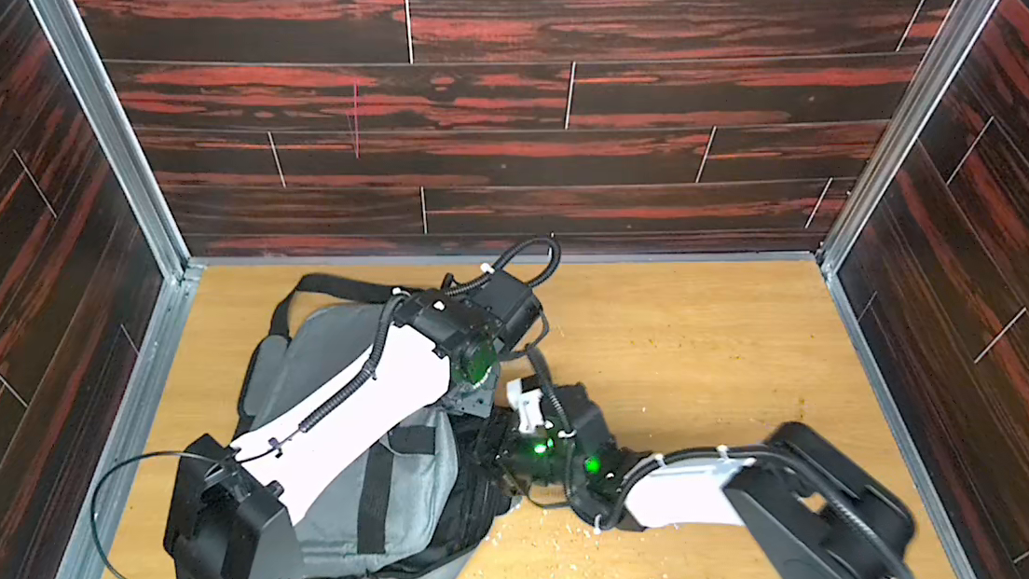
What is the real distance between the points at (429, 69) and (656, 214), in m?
0.452
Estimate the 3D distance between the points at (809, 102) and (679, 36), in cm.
24.4
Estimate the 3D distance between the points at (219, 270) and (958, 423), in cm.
117.8
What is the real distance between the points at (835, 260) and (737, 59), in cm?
48.7
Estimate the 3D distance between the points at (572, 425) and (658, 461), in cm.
10.0
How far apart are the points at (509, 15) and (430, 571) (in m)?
0.712
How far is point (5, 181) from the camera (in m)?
0.814
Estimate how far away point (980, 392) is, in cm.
89.6
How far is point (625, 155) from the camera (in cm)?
106.9
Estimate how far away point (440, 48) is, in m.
0.932
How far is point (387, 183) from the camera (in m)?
1.103
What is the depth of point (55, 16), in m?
0.883
